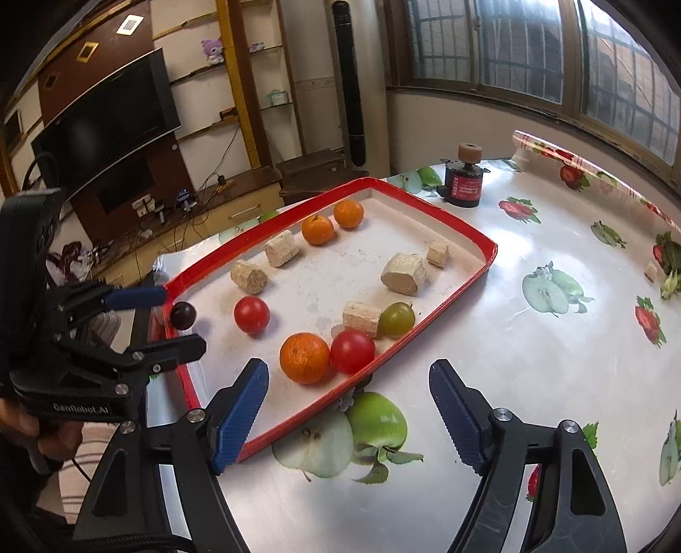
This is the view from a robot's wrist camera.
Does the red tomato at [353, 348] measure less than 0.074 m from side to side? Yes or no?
yes
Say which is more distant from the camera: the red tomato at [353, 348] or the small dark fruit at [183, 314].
the small dark fruit
